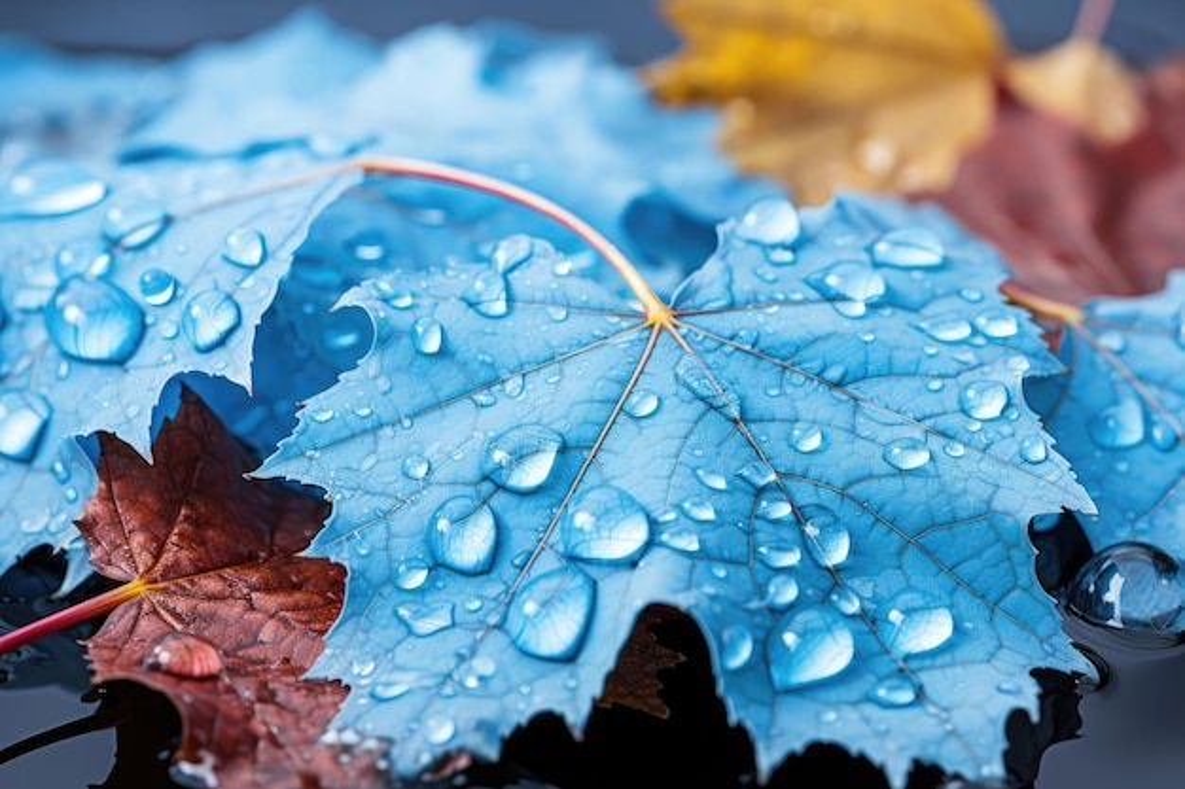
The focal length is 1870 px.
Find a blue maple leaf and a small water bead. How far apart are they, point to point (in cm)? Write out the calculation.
Blue maple leaf: at (697, 487), depth ≈ 14.2 cm
Small water bead: at (93, 320), depth ≈ 15.9 cm
Difference in the image plane ≈ 5.2 cm
Depth difference = 15.9 − 14.2 = 1.7 cm
Straight-line distance = √(difference in the image plane² + depth difference²) = √(5.2² + 1.7²) = 5.5 cm
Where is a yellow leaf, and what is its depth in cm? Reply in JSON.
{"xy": [1081, 89], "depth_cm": 23.3}
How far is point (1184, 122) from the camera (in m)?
0.230
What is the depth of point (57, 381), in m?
0.159
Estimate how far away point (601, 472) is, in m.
0.144
